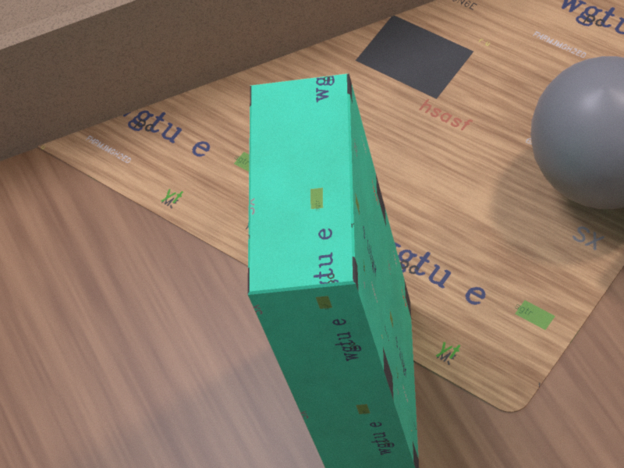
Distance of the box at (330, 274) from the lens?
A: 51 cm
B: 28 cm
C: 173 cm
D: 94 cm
A: 51 cm
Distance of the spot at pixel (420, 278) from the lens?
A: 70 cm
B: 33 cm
A: 70 cm
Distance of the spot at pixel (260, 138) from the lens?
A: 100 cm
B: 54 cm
B: 54 cm
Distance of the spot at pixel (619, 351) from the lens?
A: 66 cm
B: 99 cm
A: 66 cm
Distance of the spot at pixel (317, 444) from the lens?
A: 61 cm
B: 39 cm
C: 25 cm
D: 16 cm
A: 61 cm
